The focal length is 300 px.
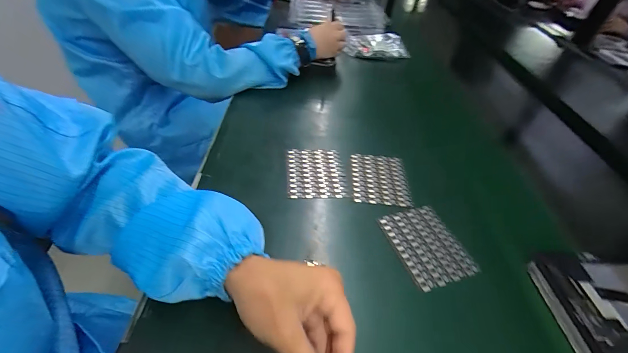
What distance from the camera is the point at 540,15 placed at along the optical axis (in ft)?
5.723

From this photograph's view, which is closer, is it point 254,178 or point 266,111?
point 254,178

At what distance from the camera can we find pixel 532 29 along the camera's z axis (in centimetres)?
141.7

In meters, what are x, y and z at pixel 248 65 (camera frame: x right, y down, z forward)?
(-0.123, -0.208, 0.553)

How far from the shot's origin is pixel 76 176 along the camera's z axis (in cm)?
24.5

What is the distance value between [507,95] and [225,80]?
1.510 meters

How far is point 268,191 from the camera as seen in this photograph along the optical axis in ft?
1.320

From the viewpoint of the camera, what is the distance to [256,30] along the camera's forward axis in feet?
4.541

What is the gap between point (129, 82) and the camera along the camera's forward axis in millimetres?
669

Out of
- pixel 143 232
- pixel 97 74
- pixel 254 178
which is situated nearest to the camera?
pixel 143 232

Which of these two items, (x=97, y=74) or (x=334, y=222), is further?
(x=97, y=74)

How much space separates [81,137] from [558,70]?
1.470m

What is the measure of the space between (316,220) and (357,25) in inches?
28.48

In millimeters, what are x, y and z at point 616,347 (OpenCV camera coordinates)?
(274, 155, 269)

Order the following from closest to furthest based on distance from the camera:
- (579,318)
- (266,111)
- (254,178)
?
(579,318)
(254,178)
(266,111)

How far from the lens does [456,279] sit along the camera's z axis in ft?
1.062

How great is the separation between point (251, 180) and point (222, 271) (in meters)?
0.206

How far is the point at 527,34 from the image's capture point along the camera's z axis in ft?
4.650

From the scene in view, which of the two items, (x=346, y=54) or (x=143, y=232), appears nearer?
(x=143, y=232)

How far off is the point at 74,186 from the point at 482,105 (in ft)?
5.869

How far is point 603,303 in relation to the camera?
299 millimetres

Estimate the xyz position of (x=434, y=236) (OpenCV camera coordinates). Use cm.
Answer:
(14.6, 7.3, 36.2)

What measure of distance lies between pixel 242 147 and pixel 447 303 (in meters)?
0.350
